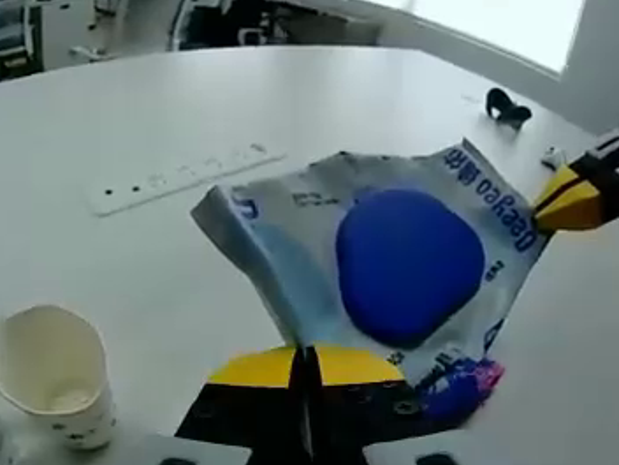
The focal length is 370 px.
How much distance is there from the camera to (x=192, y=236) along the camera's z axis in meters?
0.364

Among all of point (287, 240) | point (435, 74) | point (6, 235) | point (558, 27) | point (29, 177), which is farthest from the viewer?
point (558, 27)

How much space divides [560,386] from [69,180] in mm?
592

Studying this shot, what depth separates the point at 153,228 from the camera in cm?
36.0

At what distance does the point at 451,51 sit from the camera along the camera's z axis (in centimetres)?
213.7

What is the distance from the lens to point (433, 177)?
0.222 meters

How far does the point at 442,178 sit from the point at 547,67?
7.616 feet

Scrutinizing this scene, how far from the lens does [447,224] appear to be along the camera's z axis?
0.647 feet

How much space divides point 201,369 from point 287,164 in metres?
0.328

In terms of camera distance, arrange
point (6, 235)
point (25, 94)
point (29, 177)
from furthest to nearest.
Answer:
point (25, 94) > point (29, 177) > point (6, 235)

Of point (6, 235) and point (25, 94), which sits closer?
point (6, 235)

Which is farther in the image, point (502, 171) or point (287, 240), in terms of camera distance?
point (502, 171)

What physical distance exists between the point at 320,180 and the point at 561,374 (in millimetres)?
333

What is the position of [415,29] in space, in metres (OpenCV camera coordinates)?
(0.755, -1.374, 2.221)

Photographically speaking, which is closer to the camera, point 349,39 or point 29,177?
point 29,177

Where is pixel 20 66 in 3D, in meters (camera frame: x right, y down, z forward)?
(-2.195, -1.190, 1.974)

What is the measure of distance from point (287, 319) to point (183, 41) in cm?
280.4

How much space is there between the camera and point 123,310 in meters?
0.276

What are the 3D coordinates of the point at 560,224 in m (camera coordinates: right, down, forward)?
(0.162, 0.000, 0.202)

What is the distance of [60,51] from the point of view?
2132 mm

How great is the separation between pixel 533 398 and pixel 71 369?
0.374 metres

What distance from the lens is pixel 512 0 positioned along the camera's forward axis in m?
1.764

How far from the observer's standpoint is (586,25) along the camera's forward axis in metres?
1.501
